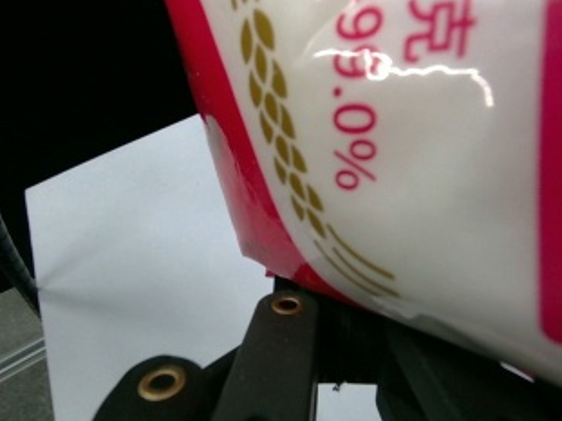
Prompt: Say whether the point at [327, 35] is located less than 90 millimetres from the camera that shot this.
Response: yes

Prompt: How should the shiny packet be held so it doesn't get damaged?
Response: Gently, without squeezing or puncturing it.

Prompt: What's the camera depth reading for the point at [89, 219], in mm?
Response: 338 millimetres

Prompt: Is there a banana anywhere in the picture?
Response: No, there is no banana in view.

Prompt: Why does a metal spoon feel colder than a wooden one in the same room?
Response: Metal conducts heat away from your hand faster than wood does.

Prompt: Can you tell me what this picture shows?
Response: A close-up of a shiny packet in white and pinkish red with a golden grain design, above black gripper parts and a plain white sheet.

